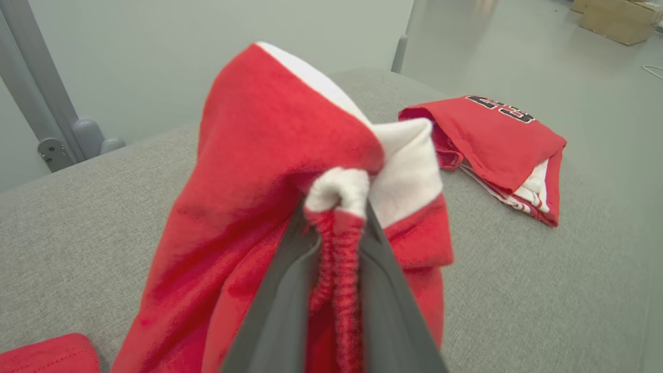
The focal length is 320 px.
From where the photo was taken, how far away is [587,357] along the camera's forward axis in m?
0.244

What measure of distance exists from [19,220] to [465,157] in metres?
0.425

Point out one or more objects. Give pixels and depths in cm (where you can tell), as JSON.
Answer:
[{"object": "folded jersey", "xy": [492, 138], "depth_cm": 36.8}, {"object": "garment", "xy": [246, 170]}]

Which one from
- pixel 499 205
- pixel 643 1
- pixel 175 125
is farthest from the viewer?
pixel 643 1

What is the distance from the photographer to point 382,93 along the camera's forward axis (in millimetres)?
487

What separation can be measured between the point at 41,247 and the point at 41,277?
0.031 metres

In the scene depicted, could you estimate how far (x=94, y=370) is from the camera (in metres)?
0.163

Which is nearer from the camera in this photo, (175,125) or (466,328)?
(466,328)

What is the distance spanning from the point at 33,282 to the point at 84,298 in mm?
43

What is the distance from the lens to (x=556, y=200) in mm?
343

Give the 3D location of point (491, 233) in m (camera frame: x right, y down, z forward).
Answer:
(0.152, 0.045, 0.303)

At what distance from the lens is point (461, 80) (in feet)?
5.256

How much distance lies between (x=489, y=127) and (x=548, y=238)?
0.142 metres

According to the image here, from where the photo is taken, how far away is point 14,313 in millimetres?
192

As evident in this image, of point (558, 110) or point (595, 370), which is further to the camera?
point (558, 110)

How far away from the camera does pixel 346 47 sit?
0.912 meters

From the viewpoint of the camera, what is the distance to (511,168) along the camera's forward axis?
1.148ft

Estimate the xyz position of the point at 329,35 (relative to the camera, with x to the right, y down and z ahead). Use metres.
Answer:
(-0.004, -0.409, 0.841)
